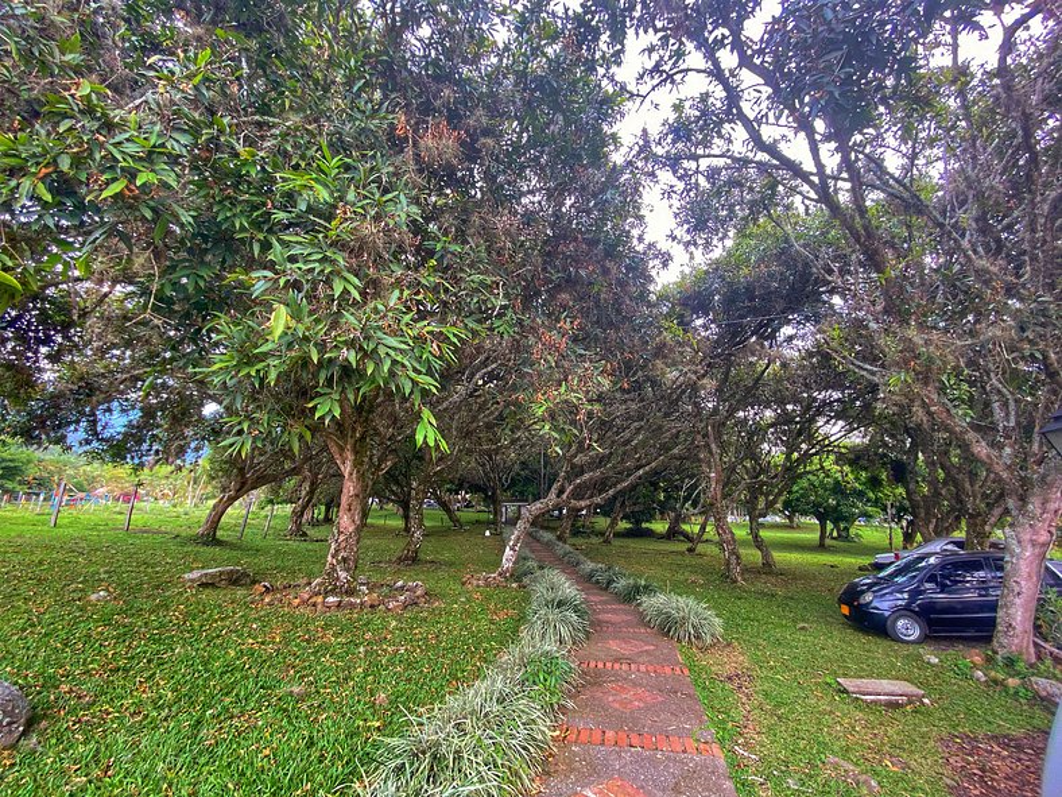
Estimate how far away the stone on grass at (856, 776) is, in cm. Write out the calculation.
Endpoints: (826, 758), (879, 793)
Actual span ≈ 44.3 cm
Span in pixels = √((879 - 826)² + (793 - 758)²) = 64 px
Focal length ≈ 490 px
Depth = focal length · actual span / span in pixels = 490 · 44.3 / 64 = 339.2 cm
